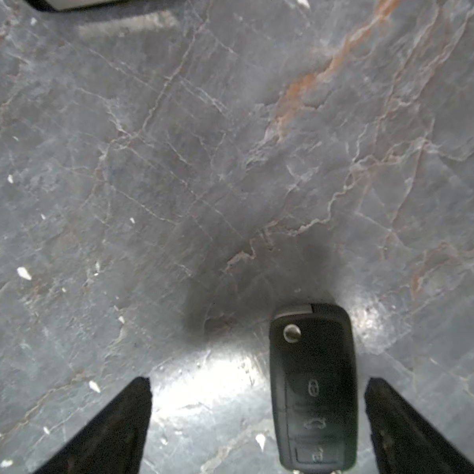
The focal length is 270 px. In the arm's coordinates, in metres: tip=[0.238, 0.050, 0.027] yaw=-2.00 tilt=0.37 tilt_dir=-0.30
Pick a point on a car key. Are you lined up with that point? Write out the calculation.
Car key: at (315, 390)
Where the gripper would land: (264, 375)
Gap right in the image: about 0.019 m
Gap up in the image: about -0.003 m
Image right, in the arm's axes = (cos(yaw), sin(yaw)) = (cos(-2.00), sin(-2.00)) = (-0.416, -0.909)
Image up, in the arm's axes = (-sin(yaw), cos(yaw)) = (0.909, -0.416)
Move = gap right * image right + gap up * image up = 0.019 * (-0.416, -0.909) + (-0.003) * (0.909, -0.416) = (-0.011, -0.016) m
New position = tip + move = (0.238, 0.050) + (-0.011, -0.016) = (0.227, 0.034) m
Distance to move = sqrt((-0.011)^2 + (-0.016)^2) = 0.019 m
Lined up (within 0.02 m)? 0.019 < 0.02, so yes
